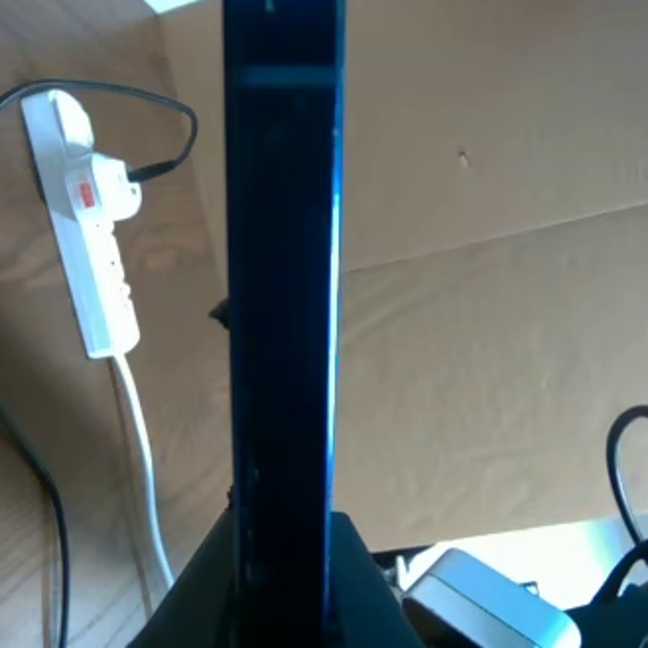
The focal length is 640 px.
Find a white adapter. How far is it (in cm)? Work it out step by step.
Pixel: (93, 197)
Endpoints: (62, 90), (134, 344)
Size in the image = sqrt((134 - 62)^2 + (344 - 90)^2) = 264 px
True size: about 20.7 cm
Distance = focal length * true size / size in the image = 640 * 20.7 / 264 = 50.2 cm
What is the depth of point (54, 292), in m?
0.475
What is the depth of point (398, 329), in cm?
91.3
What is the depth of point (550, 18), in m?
0.826
